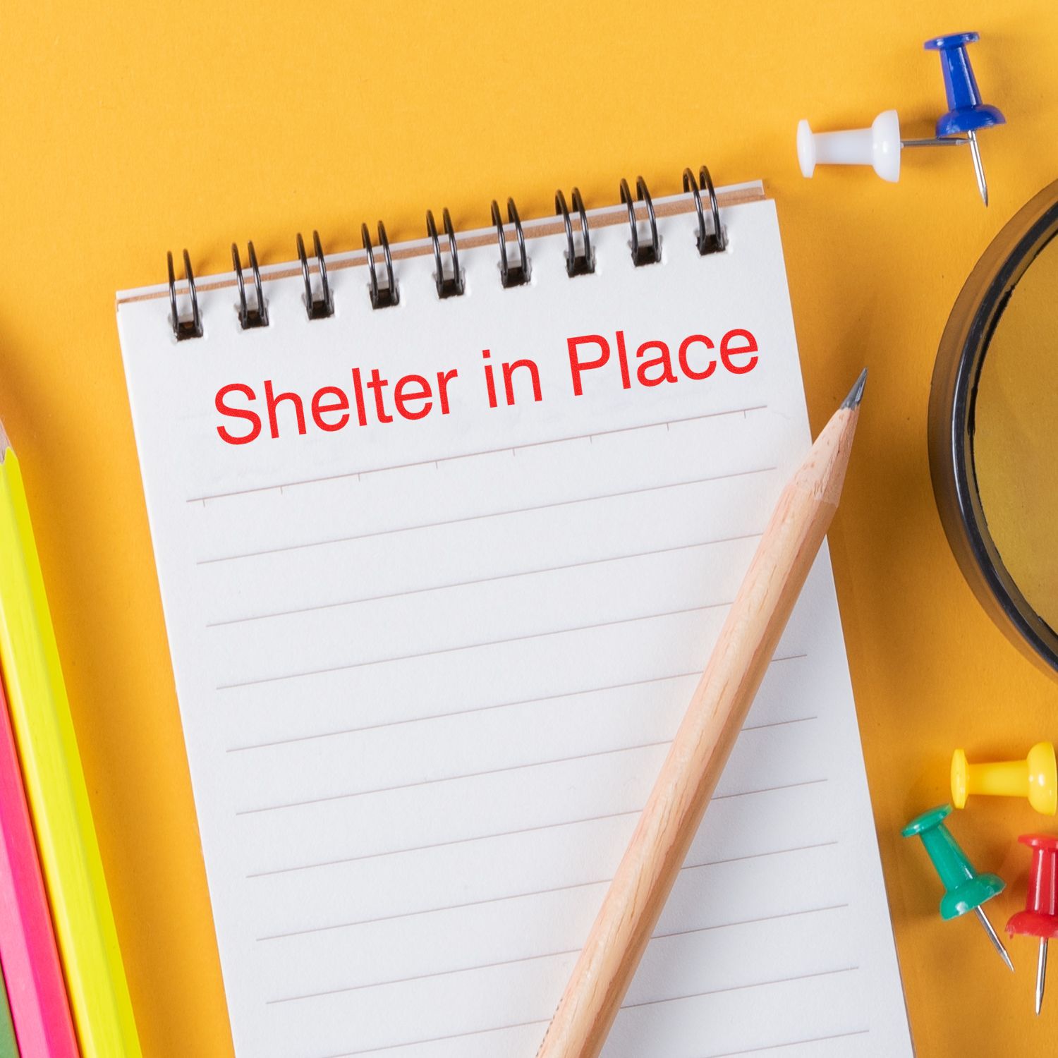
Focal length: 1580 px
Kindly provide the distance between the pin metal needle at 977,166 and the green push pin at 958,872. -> The estimated distance from the green push pin at 958,872 to the pin metal needle at 977,166 is 8.9 cm.
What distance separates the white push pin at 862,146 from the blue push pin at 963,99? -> From the white push pin at 862,146 to the blue push pin at 963,99 it is 1.3 cm.
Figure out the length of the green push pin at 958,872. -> Based on the photo, the length of the green push pin at 958,872 is estimated at 2.3 cm.
